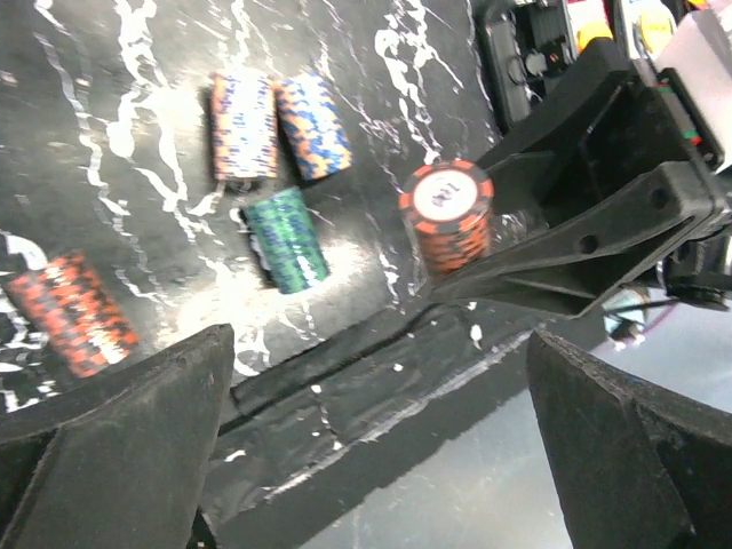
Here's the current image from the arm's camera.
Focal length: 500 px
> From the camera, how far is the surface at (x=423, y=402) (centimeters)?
44.9 cm.
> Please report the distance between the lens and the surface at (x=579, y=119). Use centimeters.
21.8 cm.
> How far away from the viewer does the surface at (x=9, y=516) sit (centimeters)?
6.3 cm.
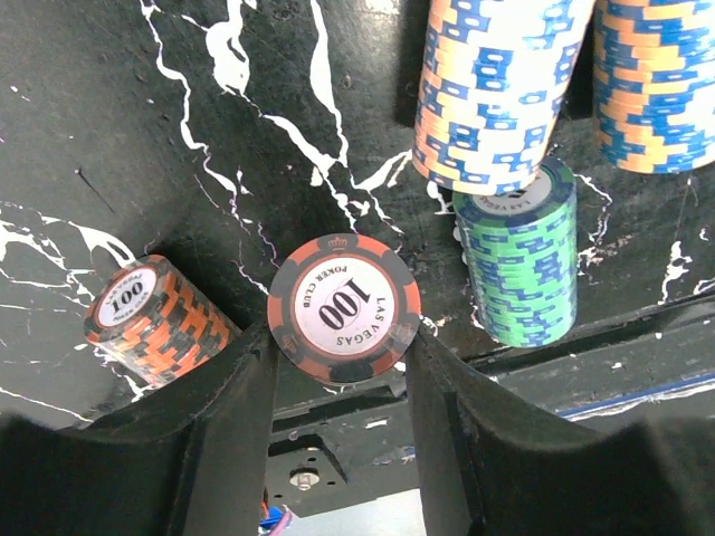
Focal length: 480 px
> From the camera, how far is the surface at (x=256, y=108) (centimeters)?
15.5 cm.
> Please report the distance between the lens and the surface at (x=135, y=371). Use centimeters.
17.7 cm.
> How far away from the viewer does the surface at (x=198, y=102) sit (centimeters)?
15.1 cm.
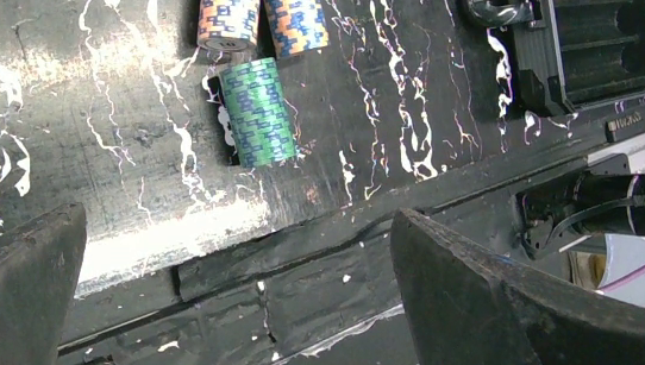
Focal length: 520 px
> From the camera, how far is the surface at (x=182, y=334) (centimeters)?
34.4 cm.
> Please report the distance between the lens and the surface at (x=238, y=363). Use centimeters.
36.8 cm.
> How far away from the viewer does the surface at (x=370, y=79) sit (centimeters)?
43.5 cm.
